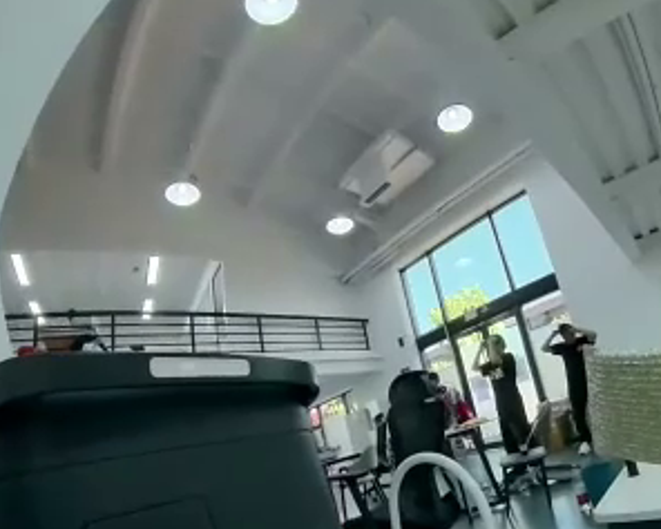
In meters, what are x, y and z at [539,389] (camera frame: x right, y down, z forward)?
(2.998, 1.744, 4.049)

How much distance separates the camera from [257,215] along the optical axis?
6.582m

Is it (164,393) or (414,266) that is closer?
(164,393)

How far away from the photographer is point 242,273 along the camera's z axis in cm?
608.7

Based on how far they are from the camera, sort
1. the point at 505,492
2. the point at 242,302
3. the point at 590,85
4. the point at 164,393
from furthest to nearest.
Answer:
the point at 242,302
the point at 505,492
the point at 590,85
the point at 164,393

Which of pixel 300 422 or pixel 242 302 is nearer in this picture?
pixel 300 422

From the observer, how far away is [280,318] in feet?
20.265

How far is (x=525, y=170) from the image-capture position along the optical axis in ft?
15.307

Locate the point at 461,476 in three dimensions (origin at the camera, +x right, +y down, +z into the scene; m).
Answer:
(0.144, 0.254, 0.331)

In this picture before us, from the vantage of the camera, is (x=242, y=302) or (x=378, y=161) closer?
(x=378, y=161)

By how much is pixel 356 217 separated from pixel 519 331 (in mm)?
3666

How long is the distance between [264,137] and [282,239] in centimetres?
207.1

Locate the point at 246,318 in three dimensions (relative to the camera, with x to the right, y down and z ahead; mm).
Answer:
(-1395, 833, 5898)

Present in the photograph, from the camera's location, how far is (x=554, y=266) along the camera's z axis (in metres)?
4.062

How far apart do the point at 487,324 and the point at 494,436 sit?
195.5cm

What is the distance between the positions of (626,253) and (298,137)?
15.324ft

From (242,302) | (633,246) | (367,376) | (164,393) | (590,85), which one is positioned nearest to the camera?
(164,393)

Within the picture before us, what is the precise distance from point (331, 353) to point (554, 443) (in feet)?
14.345

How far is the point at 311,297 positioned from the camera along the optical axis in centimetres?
677.0

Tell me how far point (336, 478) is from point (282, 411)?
1.189 metres

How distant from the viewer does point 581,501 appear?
1.340m

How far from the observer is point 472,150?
5.067 m

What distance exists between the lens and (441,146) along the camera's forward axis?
5.345 meters
